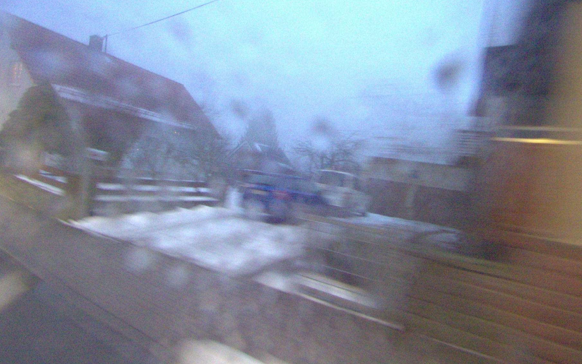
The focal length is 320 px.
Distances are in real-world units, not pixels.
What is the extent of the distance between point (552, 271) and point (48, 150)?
11.4 m

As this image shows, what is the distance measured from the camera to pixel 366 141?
151 inches

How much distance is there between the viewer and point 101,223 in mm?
6613

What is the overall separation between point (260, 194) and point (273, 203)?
1.69 ft

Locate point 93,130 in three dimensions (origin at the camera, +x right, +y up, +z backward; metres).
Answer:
(-7.38, 1.85, -11.80)

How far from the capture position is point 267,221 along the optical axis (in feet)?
30.4

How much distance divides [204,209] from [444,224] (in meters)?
7.21

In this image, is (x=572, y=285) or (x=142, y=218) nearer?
(x=572, y=285)

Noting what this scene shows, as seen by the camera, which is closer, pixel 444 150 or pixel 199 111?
pixel 444 150

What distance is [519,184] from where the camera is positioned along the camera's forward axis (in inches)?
122

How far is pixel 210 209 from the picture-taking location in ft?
31.4

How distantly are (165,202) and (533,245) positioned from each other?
765cm

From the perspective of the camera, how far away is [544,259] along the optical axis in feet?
9.37

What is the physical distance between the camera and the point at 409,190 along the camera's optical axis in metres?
3.98

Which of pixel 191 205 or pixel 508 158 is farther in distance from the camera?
pixel 191 205

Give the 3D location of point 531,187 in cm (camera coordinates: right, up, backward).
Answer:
(230, -5, -304)

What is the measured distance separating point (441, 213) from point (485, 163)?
73cm

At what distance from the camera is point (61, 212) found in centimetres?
663

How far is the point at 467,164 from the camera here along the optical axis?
3.58m

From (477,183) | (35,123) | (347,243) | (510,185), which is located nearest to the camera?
(510,185)

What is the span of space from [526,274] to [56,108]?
11522 mm

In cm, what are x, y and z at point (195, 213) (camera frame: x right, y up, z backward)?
(-274, -86, -900)

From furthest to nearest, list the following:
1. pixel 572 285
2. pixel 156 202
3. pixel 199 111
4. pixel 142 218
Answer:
pixel 199 111 → pixel 156 202 → pixel 142 218 → pixel 572 285
